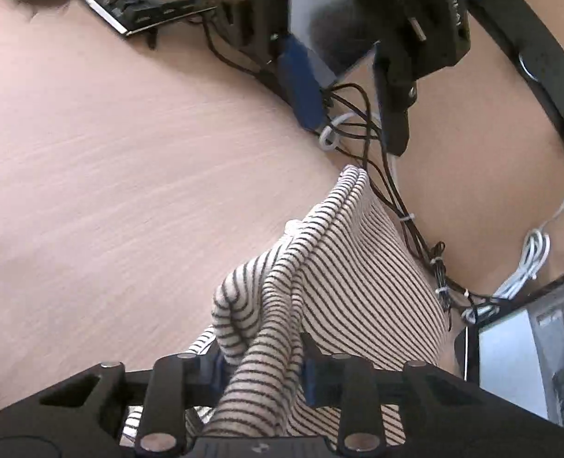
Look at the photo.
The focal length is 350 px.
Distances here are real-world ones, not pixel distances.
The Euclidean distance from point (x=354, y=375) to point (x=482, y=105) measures 47.4cm.
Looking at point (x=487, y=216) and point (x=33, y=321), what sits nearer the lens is point (x=33, y=321).
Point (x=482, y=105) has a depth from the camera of 41.0cm.
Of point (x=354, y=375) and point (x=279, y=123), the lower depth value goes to point (x=354, y=375).
